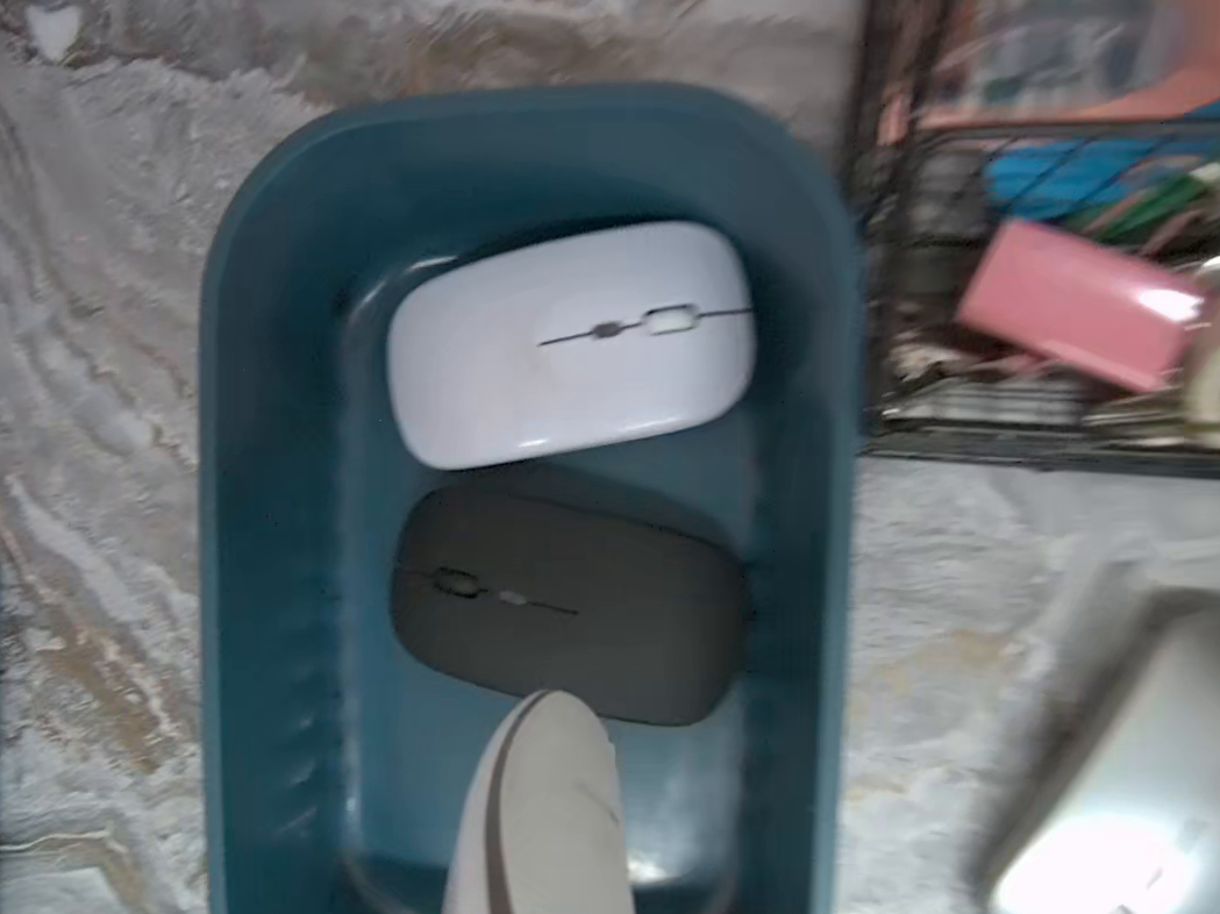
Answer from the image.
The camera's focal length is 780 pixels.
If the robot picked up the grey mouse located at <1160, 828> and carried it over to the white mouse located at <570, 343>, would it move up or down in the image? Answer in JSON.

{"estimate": "up"}

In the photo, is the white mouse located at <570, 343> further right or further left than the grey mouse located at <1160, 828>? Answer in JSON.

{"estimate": "left"}

